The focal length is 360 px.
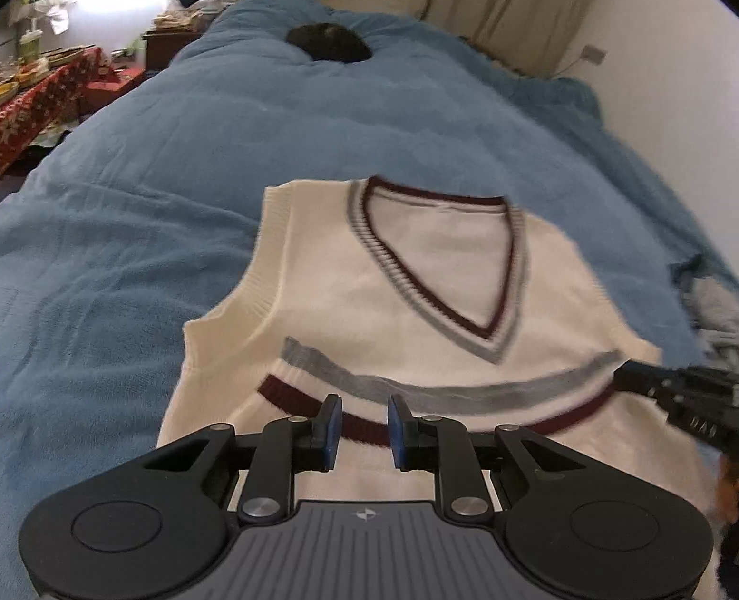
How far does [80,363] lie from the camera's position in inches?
5.70

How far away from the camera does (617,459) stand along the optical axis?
20.0cm

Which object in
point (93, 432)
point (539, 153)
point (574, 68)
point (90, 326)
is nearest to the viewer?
point (93, 432)

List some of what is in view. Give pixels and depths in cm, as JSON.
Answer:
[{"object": "cream vest", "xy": [414, 294], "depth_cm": 28.8}, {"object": "blue blanket", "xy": [129, 237], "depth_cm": 22.5}]

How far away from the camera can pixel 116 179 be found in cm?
26.7

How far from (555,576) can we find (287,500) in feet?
0.163

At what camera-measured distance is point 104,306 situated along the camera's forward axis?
0.175 meters

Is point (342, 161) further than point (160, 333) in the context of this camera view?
Yes

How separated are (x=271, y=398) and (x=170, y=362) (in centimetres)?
5.9

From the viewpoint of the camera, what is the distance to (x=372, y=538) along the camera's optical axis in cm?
4.9

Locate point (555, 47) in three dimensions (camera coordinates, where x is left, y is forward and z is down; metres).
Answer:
(-1.002, 1.384, -1.388)

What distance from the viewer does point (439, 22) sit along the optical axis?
4.488ft

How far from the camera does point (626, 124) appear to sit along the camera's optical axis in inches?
44.14

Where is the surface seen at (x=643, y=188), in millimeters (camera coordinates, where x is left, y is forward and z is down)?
(-870, 854, -370)

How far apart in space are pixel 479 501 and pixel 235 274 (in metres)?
0.220

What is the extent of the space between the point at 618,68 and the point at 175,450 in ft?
6.383

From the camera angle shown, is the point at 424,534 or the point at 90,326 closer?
the point at 424,534

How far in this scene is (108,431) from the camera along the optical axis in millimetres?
128
